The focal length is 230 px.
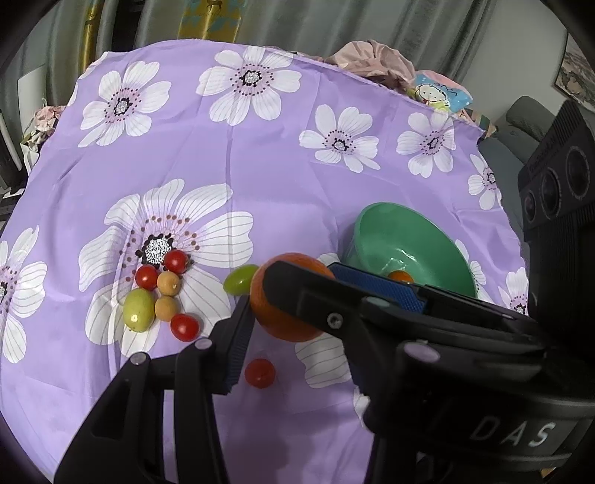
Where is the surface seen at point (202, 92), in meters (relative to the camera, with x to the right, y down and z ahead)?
(-0.220, -0.347, 0.404)

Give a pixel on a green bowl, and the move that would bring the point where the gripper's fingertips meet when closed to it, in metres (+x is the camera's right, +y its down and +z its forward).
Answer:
(428,238), offset (0.207, -0.043, 0.192)

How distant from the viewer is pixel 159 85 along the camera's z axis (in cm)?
36.0

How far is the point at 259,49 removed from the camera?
0.414 metres

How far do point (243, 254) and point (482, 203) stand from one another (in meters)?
0.750

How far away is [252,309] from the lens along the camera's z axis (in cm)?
10.3

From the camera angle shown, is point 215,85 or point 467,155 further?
point 467,155

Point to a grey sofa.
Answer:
(524,115)

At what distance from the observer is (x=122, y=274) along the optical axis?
194 mm

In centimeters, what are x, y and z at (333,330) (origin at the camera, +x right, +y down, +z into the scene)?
(1.1, 2.8, 6.9)

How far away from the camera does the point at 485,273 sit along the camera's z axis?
45.4cm

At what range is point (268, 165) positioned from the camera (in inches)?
15.99

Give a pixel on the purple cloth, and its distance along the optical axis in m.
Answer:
(260, 149), 0.446 m

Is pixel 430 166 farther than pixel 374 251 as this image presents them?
Yes

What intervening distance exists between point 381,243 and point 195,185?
0.294 meters

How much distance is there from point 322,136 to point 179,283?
19.86 inches

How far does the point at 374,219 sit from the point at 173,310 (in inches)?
10.74

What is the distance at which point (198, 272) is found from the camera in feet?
0.800

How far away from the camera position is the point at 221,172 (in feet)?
1.145

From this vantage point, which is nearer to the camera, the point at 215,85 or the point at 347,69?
the point at 215,85

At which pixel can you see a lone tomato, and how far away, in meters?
(259,373), 0.173 meters

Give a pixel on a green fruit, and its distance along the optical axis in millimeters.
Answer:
(138, 310), 167 millimeters
